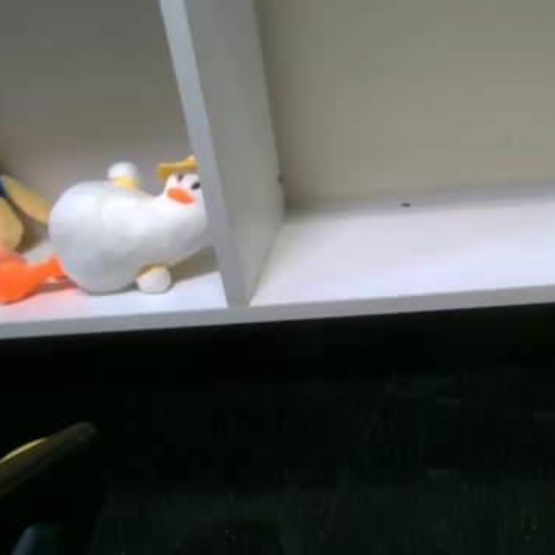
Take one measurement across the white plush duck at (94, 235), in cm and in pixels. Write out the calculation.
Real size ~ 7.5 cm
Edges: (91, 181), (99, 292)
Size in pixels = sqrt((99 - 91)**2 + (292 - 181)**2) = 111 px
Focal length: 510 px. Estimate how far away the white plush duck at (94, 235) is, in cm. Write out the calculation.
Distance = focal length * real size / size in pixels = 510 * 7.5 / 111 = 34.5 cm
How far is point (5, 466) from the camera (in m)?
0.077
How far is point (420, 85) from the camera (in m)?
0.434
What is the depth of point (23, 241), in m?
0.444
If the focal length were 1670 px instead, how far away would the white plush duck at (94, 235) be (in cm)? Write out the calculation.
Distance = focal length * real size / size in pixels = 1670 * 7.5 / 111 = 112.8 cm
